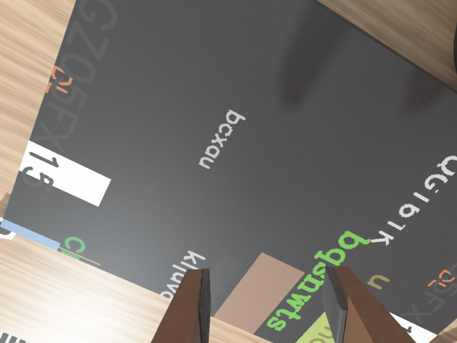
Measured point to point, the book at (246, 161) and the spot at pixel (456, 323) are 17 centimeters apart.
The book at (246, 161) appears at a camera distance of 14 centimeters.
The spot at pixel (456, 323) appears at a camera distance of 21 centimeters.
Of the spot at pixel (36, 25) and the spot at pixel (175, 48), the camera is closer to the spot at pixel (175, 48).
